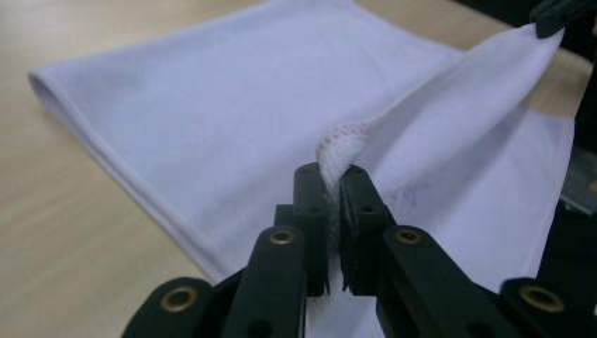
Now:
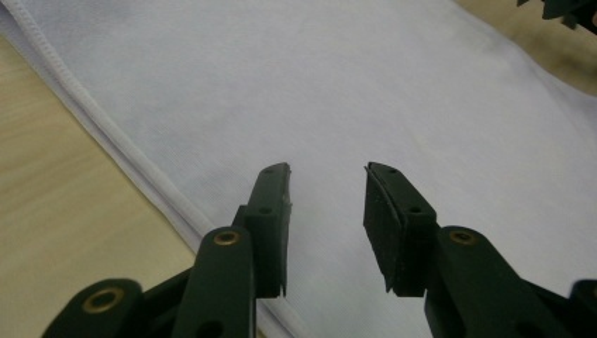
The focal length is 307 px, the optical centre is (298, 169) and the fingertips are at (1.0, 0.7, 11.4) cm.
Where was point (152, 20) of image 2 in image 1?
[155, 83]
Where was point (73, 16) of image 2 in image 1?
[97, 88]
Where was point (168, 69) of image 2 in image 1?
[167, 119]
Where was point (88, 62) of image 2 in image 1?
[108, 122]
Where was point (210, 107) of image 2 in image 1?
[200, 145]
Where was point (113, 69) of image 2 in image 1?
[126, 124]
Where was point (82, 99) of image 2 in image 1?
[105, 150]
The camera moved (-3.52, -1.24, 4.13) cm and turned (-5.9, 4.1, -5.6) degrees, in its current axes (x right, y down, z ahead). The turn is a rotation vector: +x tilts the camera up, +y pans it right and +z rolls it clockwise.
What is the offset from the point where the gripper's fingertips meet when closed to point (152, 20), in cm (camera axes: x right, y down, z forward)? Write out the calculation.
In image 1: (155, 83)
Lens distortion: small
With the camera's turn undone = (155, 83) rotated by (5.9, -4.1, 5.6) degrees = (133, 28)
Parallax in x = 133 - 152 = -19 px
Pixels from centre = 133 - 298 = -165 px
Depth = (focal length * move right - pixels from centre * move ahead) / parallax = (307 * (-3.52) - (-165) * 4.13) / (-19) = (-1080.64 - (-681.45)) / (-19) = -399.19 / (-19) = 21.0 cm
Right of the camera ~ -10.1 cm
Down from the camera ~ -10.3 cm
From the fingertips = (right, down, depth) - fingertips = (-10.1, -10.3, 21.0) - (1.0, 0.7, 11.4) = (-11.1, -11.0, 9.6) cm
Between the fingers? no
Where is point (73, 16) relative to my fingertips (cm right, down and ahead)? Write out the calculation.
In image 1: (97, 88)
Lens distortion: small
With the camera's turn undone = (97, 88) rotated by (5.9, -4.1, 5.6) degrees = (67, 25)
Parallax in y = 25 - 16 = 9 px, too small to triangulate
Estimated depth ~ 19.4 cm
Right of the camera ~ -14.4 cm
Down from the camera ~ -9.8 cm
From the fingertips = (right, down, depth) - fingertips = (-14.4, -9.8, 19.4) - (1.0, 0.7, 11.4) = (-15.4, -10.5, 8.0) cm
Between the fingers? no
